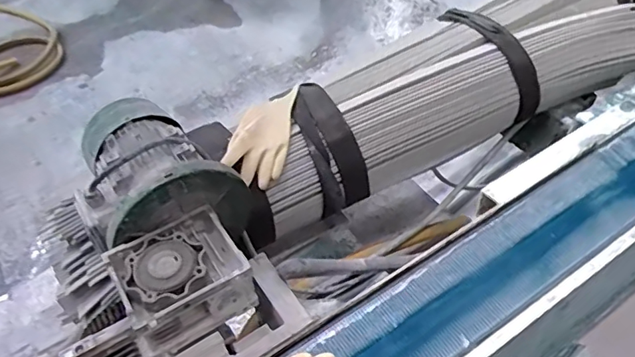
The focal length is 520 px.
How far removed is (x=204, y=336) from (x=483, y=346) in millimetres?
330

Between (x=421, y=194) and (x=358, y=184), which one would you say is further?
(x=421, y=194)

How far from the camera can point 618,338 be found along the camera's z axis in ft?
3.595

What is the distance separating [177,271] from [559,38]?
808 millimetres

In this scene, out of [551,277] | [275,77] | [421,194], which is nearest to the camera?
[551,277]

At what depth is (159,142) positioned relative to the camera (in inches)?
27.05

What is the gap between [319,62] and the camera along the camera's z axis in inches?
76.95

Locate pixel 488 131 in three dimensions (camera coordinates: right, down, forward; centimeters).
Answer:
(32.6, -8.9, 99.9)

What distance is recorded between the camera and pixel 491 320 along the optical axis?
2.060ft

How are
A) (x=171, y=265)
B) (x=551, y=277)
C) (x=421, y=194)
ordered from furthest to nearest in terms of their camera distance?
(x=421, y=194) → (x=551, y=277) → (x=171, y=265)

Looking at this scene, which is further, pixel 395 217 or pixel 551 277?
pixel 395 217

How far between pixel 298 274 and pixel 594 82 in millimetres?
709

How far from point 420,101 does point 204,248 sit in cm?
49.6

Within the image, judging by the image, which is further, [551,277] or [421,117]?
[421,117]

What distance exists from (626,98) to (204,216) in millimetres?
719

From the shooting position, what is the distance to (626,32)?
978 millimetres

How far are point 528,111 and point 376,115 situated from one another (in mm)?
315

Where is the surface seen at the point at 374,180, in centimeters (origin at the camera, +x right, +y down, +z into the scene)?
(10.3, 0.3, 94.4)

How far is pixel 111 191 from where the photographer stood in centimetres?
66.6

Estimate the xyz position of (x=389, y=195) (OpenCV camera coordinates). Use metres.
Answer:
(0.164, 0.039, 1.194)

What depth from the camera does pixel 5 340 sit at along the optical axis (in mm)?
1273

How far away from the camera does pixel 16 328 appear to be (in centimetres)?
128.1

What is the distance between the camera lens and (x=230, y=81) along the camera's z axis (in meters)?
1.855
